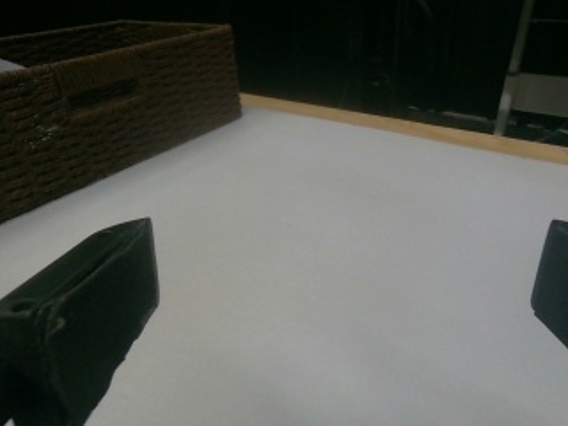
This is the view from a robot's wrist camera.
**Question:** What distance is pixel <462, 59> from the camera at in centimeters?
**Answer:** About 191.4 cm.

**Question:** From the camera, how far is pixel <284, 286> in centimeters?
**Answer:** About 26.3 cm.

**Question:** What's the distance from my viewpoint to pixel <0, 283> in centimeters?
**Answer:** About 29.3 cm.

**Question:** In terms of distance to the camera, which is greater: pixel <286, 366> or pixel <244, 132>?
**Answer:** Pixel <244, 132>.

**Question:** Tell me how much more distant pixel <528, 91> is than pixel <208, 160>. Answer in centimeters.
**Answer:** About 105.0 cm.

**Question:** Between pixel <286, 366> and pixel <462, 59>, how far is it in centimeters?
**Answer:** About 211.7 cm.

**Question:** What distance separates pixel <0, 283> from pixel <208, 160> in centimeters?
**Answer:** About 22.2 cm.

